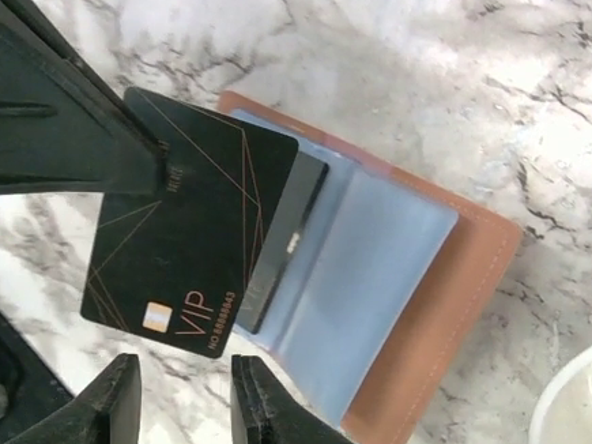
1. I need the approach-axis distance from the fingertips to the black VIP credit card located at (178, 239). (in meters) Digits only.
0.055
